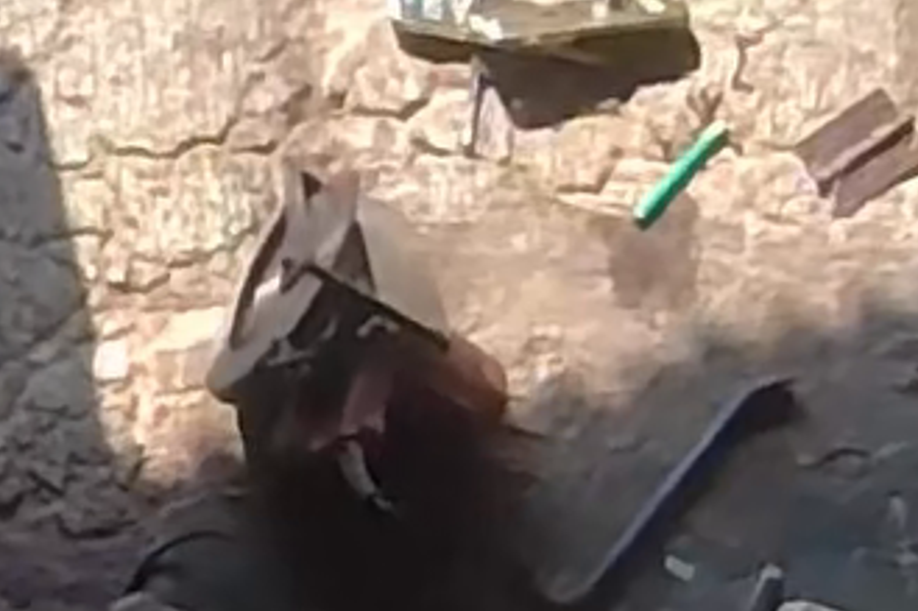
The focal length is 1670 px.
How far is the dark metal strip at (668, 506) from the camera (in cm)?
139.4
